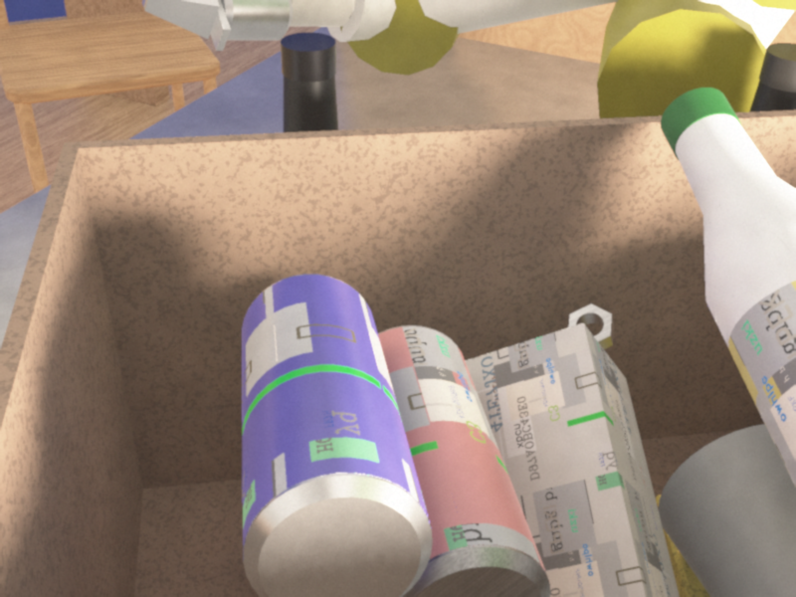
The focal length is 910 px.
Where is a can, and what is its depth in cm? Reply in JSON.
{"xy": [324, 451], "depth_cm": 25.3}
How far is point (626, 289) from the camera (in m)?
0.503
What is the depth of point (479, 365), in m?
0.411
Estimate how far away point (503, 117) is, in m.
0.982
